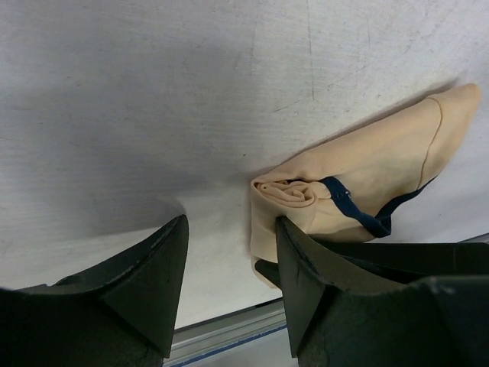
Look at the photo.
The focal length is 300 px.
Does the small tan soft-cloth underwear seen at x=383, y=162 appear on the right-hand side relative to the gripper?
Yep.
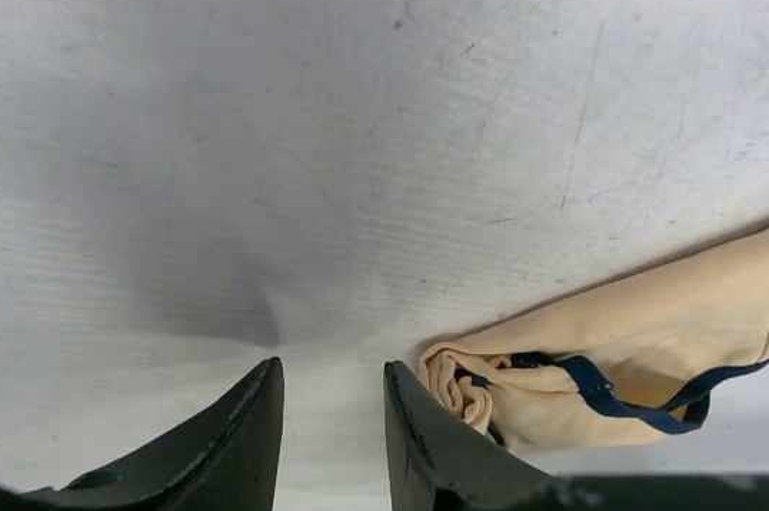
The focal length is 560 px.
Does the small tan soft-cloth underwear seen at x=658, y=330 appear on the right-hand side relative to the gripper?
Yep.
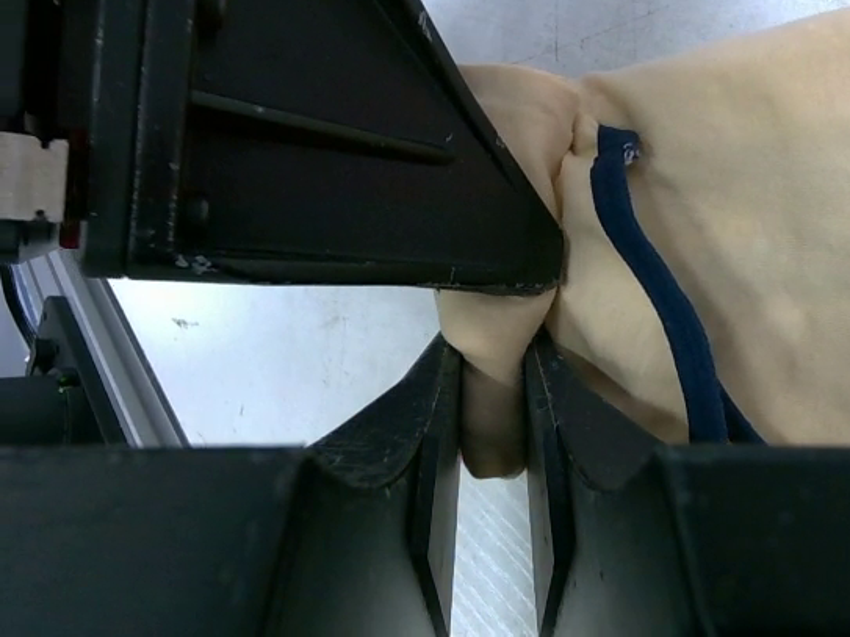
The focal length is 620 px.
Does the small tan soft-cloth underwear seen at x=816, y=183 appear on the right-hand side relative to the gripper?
Yep.
